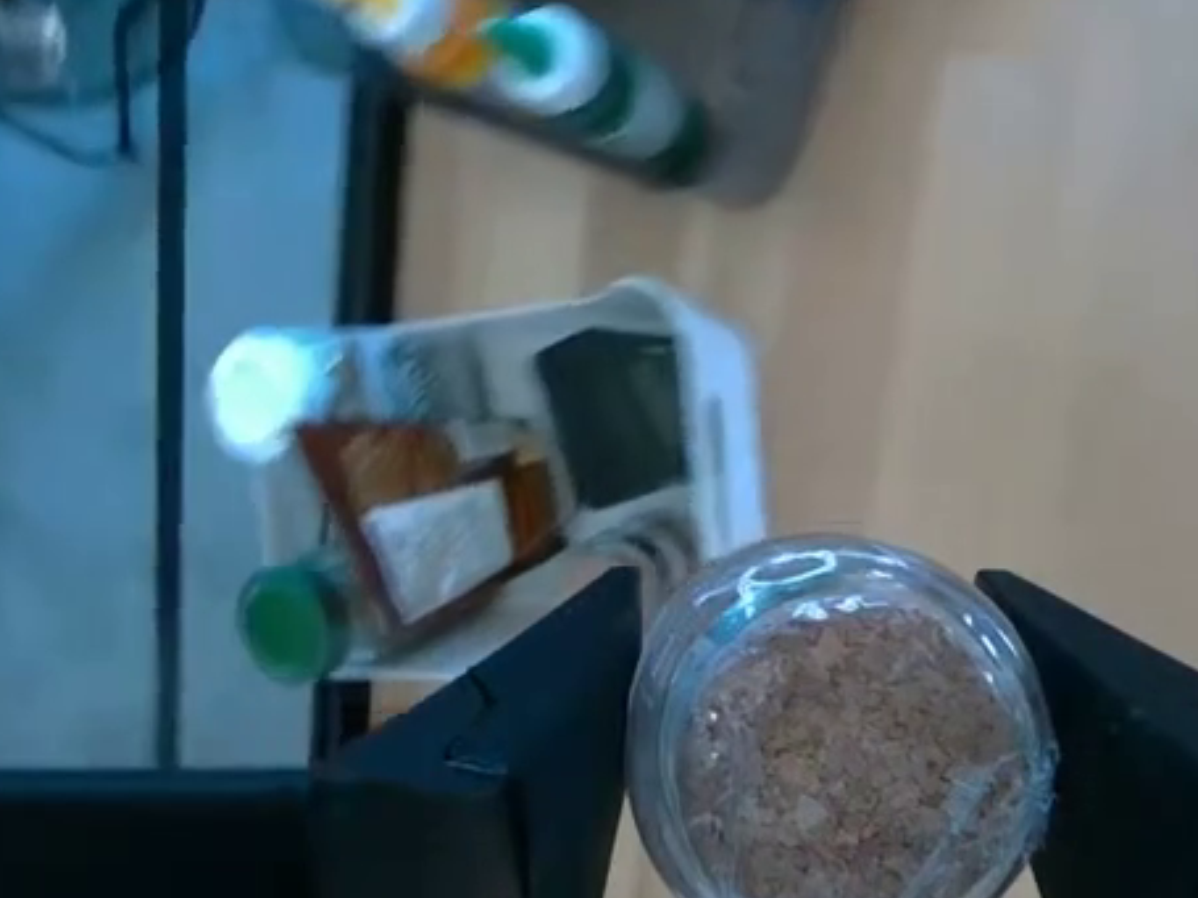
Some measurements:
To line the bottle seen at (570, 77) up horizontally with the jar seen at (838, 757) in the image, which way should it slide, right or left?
right
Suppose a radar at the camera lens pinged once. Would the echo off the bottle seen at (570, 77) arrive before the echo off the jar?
no
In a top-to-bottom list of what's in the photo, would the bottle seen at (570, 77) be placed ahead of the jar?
yes
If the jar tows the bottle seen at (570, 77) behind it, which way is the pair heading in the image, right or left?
right
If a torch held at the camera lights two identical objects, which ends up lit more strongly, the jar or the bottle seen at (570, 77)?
the jar
